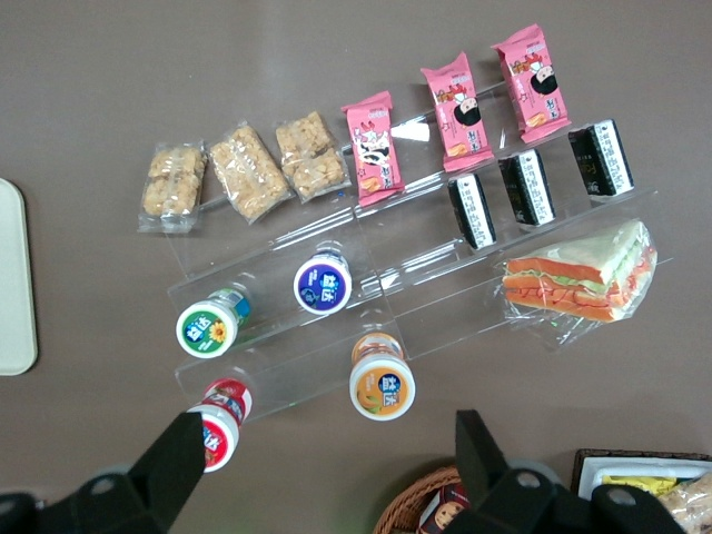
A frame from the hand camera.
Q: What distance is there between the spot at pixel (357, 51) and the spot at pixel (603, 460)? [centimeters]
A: About 65 cm.
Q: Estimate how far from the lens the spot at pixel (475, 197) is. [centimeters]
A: Roughly 42 cm.
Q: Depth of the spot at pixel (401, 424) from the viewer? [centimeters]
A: 61 cm, roughly.
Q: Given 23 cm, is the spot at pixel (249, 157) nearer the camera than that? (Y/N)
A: N.
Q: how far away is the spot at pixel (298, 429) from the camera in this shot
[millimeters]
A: 607 mm from the camera.
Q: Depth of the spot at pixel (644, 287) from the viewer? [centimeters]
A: The depth is 36 cm.
